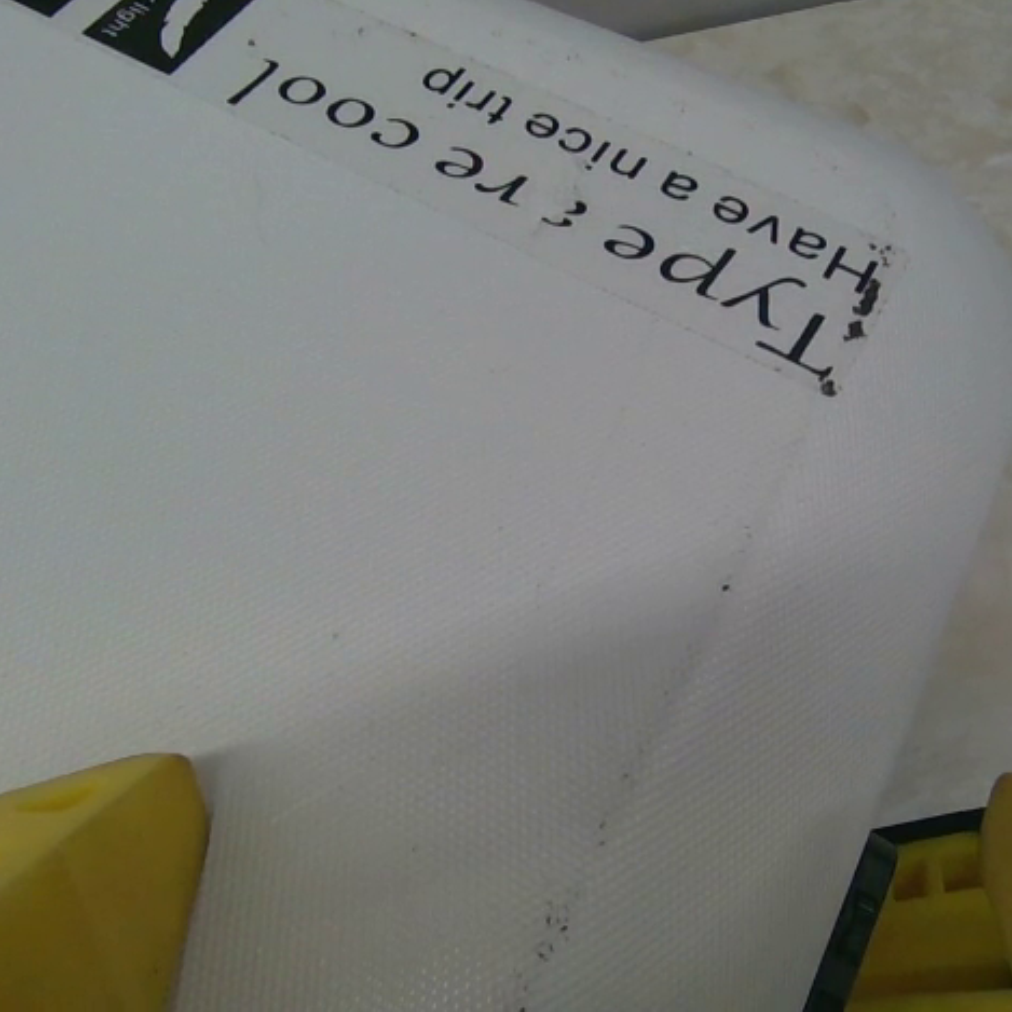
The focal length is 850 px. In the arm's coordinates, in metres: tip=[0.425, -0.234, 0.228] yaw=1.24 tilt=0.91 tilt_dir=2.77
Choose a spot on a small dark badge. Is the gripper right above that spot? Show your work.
Small dark badge: at (167, 18)
Where the gripper would land: (592, 816)
Offset right in the image ≈ -0.073 m
Offset up in the image ≈ 0.127 m
Image right, in the arm's axes = (cos(yaw), sin(yaw)) = (cos(1.24), sin(1.24)) = (0.325, 0.946)
Image up, in the arm's axes = (-sin(yaw), cos(yaw)) = (-0.946, 0.325)
Move = offset right × image right + offset up × image up = -0.073 × (0.325, 0.946) + 0.127 × (-0.946, 0.325) = (-0.144, -0.028) m
Target = tip + move = (0.425, -0.234) + (-0.144, -0.028) = (0.281, -0.262) m
Distance to move = √((-0.144)² + (-0.028)²) = 0.147 m
Lined up (within 0.02 m)? 0.147 ≥ 0.02, so no
